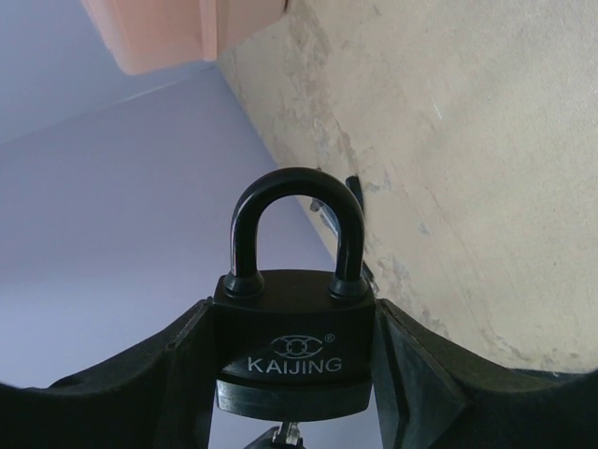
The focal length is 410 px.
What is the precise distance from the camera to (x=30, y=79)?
2.205ft

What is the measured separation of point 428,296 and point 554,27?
35.6 centimetres

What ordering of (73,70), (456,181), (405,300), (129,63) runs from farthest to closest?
(73,70) > (405,300) > (129,63) > (456,181)

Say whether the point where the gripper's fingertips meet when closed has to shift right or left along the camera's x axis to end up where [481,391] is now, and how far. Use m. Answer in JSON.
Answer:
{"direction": "right", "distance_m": 0.028}

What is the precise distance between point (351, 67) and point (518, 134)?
0.21 m

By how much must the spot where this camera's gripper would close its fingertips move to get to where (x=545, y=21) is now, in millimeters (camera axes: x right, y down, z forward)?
(150, -151, 95)

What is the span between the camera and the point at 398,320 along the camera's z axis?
113 millimetres

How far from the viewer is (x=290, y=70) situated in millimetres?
572

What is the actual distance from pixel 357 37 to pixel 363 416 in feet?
2.16

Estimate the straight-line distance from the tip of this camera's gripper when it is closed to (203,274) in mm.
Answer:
653

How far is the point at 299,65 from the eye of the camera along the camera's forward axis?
541 mm

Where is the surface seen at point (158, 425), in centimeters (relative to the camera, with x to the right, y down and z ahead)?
(-2.7, 3.8, 7.7)

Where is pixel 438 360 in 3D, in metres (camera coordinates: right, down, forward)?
(0.029, 0.029, 0.084)

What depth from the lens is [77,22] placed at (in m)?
0.62

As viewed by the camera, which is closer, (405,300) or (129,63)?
(129,63)

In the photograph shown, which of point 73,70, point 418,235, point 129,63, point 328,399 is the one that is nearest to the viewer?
point 328,399

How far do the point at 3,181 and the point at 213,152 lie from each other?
0.40m

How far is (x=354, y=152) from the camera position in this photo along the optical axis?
520 millimetres

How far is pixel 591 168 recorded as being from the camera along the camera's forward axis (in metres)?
0.26

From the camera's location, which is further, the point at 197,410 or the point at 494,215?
the point at 494,215

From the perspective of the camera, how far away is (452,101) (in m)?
0.34

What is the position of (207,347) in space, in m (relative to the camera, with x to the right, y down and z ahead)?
(-0.027, 0.036, 0.118)

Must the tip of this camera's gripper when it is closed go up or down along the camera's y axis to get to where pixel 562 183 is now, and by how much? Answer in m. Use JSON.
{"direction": "up", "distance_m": 0.057}

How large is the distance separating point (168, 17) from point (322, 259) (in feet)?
1.71

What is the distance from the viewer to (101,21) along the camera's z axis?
1.271 feet

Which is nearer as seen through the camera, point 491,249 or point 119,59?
point 491,249

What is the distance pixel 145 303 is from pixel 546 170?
67.1cm
